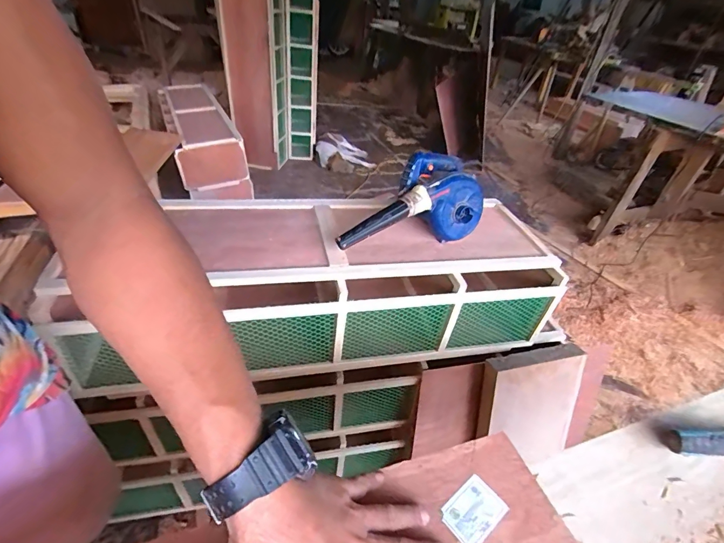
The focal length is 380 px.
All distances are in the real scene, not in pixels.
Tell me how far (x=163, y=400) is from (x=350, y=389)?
2.254 feet

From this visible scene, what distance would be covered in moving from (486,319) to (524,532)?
0.59 m

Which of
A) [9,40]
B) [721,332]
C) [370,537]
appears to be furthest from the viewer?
[721,332]

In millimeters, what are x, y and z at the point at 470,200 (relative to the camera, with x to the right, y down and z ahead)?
(250, -164, 867)

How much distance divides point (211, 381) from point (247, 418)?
0.04m

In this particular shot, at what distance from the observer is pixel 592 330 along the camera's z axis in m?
2.06

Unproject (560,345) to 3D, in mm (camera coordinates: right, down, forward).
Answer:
(536, 200, 1013)

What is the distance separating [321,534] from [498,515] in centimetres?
19.0

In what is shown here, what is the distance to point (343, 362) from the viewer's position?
0.87m

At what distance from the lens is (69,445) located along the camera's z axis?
0.53 meters

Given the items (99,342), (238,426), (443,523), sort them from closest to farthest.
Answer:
(238,426) → (443,523) → (99,342)

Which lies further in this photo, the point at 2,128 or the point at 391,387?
the point at 391,387

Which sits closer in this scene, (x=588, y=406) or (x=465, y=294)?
(x=465, y=294)

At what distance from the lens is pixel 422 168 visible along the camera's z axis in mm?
880

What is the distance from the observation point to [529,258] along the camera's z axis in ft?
2.95

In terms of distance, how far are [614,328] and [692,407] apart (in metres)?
1.77

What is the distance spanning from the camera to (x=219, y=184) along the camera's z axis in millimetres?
2462

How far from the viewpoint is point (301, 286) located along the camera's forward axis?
2.856ft

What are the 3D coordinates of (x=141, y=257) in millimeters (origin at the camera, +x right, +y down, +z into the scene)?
(-159, -10, 270)

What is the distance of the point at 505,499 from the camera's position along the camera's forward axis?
37.0 centimetres

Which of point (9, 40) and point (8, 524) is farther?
point (8, 524)

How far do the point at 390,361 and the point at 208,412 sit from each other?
69.6cm

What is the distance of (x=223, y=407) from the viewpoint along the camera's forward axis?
257 millimetres
